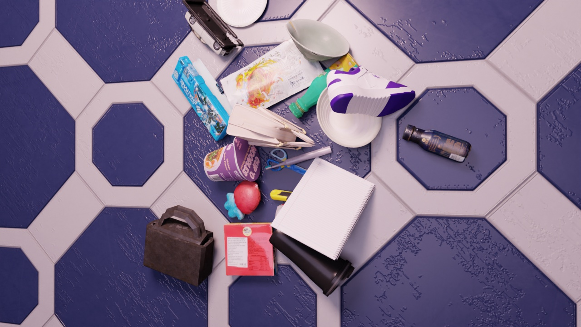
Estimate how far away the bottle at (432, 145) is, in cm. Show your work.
Edge pixels: (404, 131), (468, 154)
True span across the line of sight ≈ 16.8 cm
Apparent span = sqrt((468 - 404)^2 + (154 - 131)^2) = 68 px
Focal length ≈ 420 px
Depth = focal length * true span / apparent span = 420 * 16.8 / 68 = 103.8 cm
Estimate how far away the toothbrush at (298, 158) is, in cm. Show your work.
Edge pixels: (265, 169), (331, 149)
True span across the line of sight ≈ 18.7 cm
Apparent span = sqrt((331 - 265)^2 + (169 - 149)^2) = 69 px
Depth = focal length * true span / apparent span = 420 * 18.7 / 69 = 113.8 cm
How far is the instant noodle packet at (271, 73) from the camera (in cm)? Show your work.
Edge pixels: (230, 105), (307, 59)
True span across the line of sight ≈ 24.6 cm
Apparent span = sqrt((307 - 230)^2 + (105 - 59)^2) = 90 px
Depth = focal length * true span / apparent span = 420 * 24.6 / 90 = 114.8 cm
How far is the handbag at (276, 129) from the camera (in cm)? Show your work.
Edge pixels: (227, 125), (314, 142)
True span across the line of sight ≈ 22.7 cm
Apparent span = sqrt((314 - 227)^2 + (142 - 125)^2) = 89 px
Depth = focal length * true span / apparent span = 420 * 22.7 / 89 = 107.1 cm
